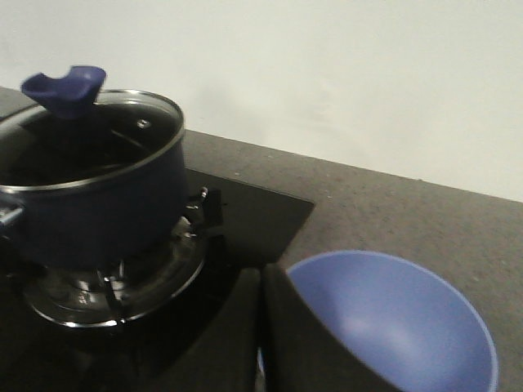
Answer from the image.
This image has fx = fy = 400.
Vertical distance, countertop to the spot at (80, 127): 16 centimetres
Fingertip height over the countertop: 21 centimetres
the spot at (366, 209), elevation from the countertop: 0 centimetres
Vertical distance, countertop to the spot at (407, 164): 2 centimetres
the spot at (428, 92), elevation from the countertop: 12 centimetres
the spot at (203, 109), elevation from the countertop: 5 centimetres
